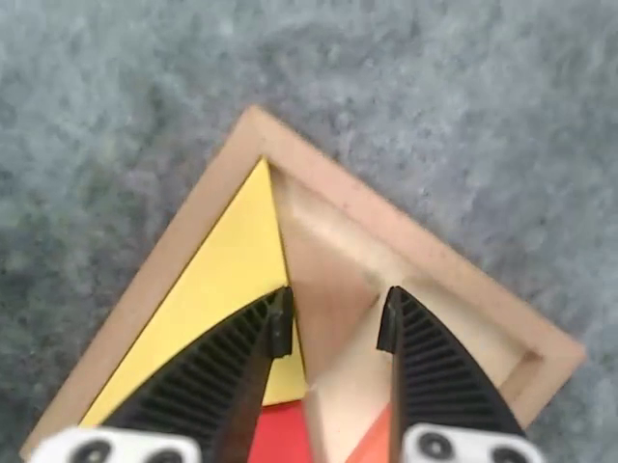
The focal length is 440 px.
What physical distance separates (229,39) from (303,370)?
100mm

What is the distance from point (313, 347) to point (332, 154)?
0.196 feet

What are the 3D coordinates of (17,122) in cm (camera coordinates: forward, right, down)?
(12.2, -7.9, -2.9)

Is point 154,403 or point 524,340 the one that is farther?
point 524,340

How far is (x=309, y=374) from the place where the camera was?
13.8 centimetres

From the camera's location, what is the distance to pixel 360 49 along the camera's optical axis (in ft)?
0.400

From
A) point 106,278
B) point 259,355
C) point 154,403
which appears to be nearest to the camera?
point 154,403

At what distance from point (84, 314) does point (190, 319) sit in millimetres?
33

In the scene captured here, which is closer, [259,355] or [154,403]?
[154,403]

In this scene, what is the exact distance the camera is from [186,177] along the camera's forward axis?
126 millimetres

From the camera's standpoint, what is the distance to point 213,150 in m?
0.125

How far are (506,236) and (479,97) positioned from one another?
0.042 meters

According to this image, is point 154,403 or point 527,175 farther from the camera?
point 527,175

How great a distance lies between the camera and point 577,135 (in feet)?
0.425

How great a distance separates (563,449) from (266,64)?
15.6 cm

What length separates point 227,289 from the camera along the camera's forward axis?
0.126 meters

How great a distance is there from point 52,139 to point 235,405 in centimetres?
9.0

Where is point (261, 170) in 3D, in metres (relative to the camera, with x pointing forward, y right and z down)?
(0.121, -0.012, -0.015)

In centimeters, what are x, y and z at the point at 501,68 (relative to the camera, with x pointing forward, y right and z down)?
(12.5, 5.6, -4.5)

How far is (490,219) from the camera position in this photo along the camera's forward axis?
0.435ft

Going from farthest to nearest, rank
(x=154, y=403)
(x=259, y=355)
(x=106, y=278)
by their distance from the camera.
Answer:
(x=106, y=278) → (x=259, y=355) → (x=154, y=403)

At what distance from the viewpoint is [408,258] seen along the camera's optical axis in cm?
12.7

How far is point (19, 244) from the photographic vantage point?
4.99 inches
